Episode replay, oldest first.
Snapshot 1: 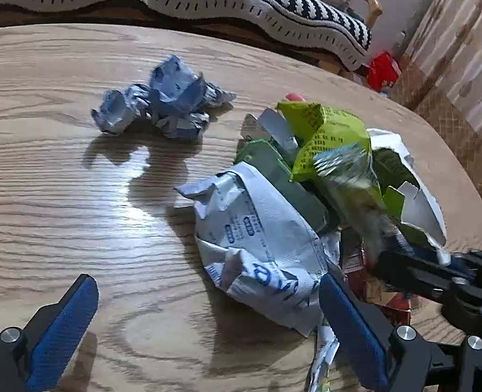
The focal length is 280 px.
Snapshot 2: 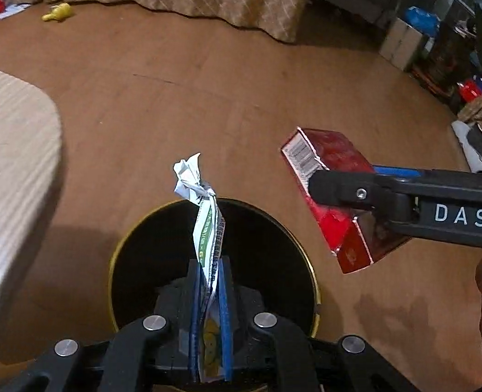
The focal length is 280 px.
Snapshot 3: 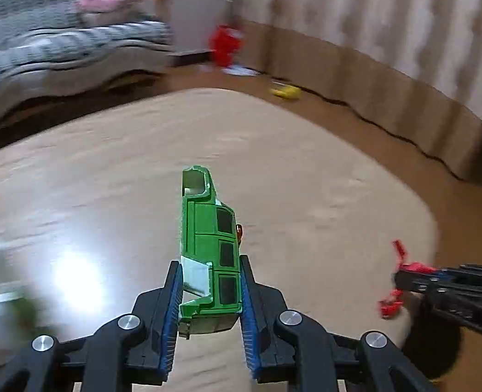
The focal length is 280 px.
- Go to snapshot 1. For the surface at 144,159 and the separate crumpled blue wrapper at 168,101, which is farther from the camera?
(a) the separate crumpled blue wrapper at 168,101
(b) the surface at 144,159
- b
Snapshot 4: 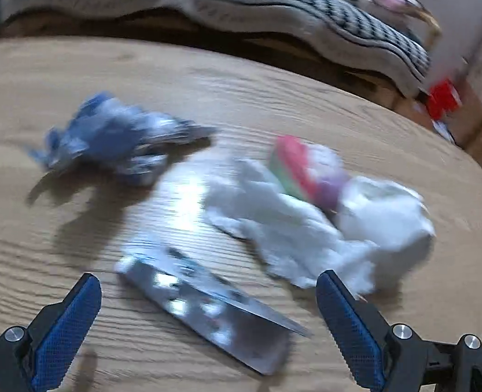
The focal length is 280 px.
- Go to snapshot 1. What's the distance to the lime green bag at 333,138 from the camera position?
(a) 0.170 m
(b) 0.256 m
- a
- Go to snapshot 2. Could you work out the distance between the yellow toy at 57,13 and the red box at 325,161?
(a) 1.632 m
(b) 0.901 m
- a
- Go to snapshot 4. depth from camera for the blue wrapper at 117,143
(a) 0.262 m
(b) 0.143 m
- b
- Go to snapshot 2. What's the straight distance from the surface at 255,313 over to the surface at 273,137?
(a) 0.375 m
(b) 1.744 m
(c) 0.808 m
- c
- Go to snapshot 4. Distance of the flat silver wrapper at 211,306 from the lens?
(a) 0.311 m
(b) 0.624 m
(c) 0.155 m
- c
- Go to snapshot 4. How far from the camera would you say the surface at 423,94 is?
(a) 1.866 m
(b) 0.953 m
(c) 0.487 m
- a
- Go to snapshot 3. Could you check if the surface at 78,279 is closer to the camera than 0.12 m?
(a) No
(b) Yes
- a
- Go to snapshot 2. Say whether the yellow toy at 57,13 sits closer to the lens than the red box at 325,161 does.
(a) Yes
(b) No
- b
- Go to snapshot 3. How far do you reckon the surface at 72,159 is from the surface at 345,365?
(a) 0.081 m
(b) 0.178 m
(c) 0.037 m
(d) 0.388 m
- d
